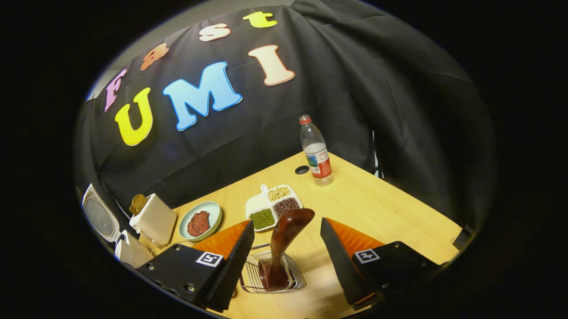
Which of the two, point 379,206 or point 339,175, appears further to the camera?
point 339,175

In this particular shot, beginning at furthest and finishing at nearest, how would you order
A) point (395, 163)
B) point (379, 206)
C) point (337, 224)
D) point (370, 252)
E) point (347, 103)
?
1. point (347, 103)
2. point (395, 163)
3. point (379, 206)
4. point (337, 224)
5. point (370, 252)

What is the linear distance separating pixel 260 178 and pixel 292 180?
15.4 cm

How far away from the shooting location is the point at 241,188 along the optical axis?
0.546m

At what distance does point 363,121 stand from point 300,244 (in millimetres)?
654

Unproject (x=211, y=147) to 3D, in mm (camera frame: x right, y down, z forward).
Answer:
(-361, -78, 638)

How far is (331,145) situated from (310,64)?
51.3cm

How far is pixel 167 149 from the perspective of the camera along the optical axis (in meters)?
0.564

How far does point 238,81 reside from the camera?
1.848 ft

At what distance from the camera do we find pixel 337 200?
1.069ft

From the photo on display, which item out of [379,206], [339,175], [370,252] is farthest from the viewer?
[339,175]

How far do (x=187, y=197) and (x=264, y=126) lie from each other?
0.644m

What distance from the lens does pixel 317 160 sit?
355mm

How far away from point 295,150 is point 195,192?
0.631m

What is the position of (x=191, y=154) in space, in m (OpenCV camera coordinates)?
(-0.471, -0.040, 0.617)

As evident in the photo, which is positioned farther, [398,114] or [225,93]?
[225,93]

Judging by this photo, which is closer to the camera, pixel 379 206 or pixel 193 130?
pixel 379 206

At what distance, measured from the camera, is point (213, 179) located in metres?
0.692

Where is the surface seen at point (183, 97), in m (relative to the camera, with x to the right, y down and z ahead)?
(-0.506, -0.360, 0.507)

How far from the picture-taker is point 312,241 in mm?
248

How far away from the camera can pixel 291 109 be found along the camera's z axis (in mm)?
675

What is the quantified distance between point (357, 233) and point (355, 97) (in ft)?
2.212

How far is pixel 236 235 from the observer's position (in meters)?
0.104
